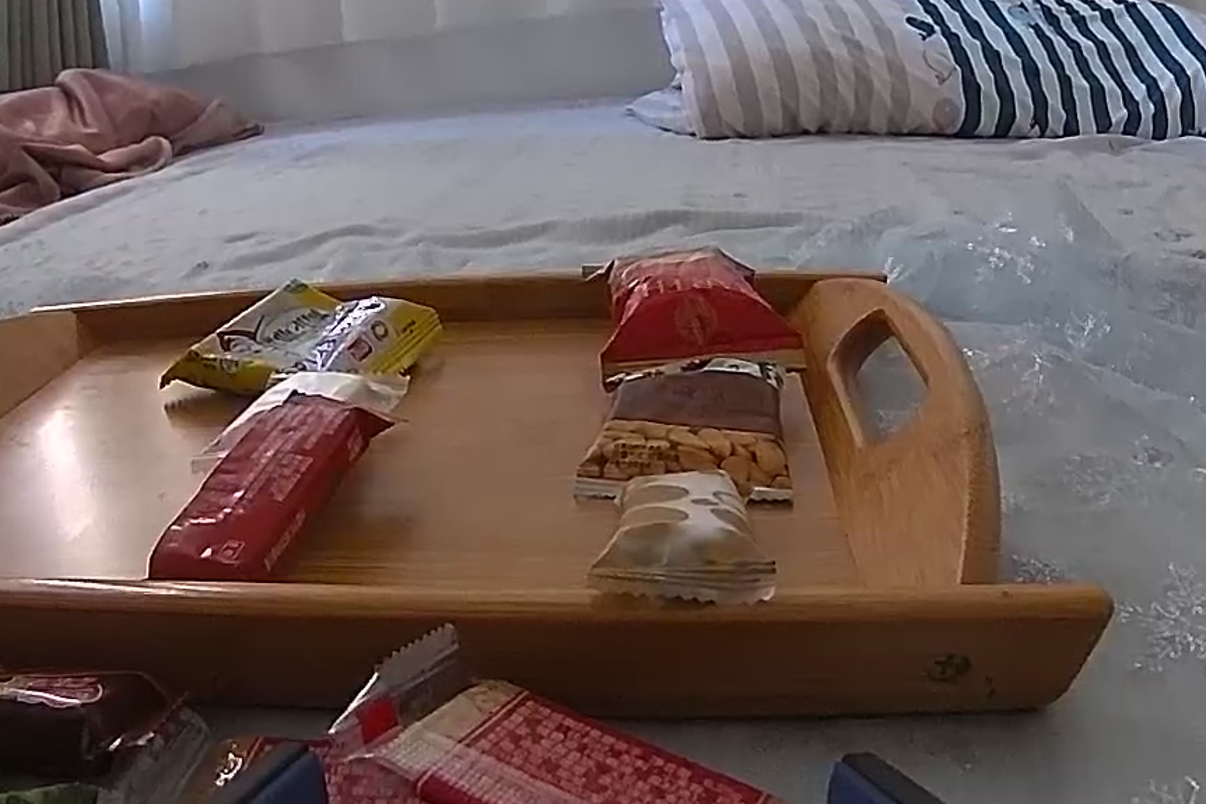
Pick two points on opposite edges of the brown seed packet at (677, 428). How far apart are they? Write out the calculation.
Actual size ≈ 4.8 cm
Endpoints: (602, 426), (781, 432)
Size in the image = √((781 − 602)² + (432 − 426)²) = 179 px
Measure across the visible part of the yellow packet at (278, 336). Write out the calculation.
Actual size ≈ 9.2 cm
Endpoints: (188, 349), (437, 314)
Size in the image = √((437 − 188)² + (349 − 314)²) = 251 px
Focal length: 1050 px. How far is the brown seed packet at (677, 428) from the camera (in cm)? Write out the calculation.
Depth = focal length × actual size ÷ size in the image = 1050 × 4.8 ÷ 179 = 28.2 cm
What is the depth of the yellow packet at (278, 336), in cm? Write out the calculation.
Depth = focal length × actual size ÷ size in the image = 1050 × 9.2 ÷ 251 = 38.5 cm
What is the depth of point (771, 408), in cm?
28.3
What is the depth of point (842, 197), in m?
0.73
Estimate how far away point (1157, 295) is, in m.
0.36
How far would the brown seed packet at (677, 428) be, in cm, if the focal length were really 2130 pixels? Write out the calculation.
Depth = focal length × actual size ÷ size in the image = 2130 × 4.8 ÷ 179 = 57.1 cm
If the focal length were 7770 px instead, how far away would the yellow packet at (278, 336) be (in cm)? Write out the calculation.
Depth = focal length × actual size ÷ size in the image = 7770 × 9.2 ÷ 251 = 284.8 cm
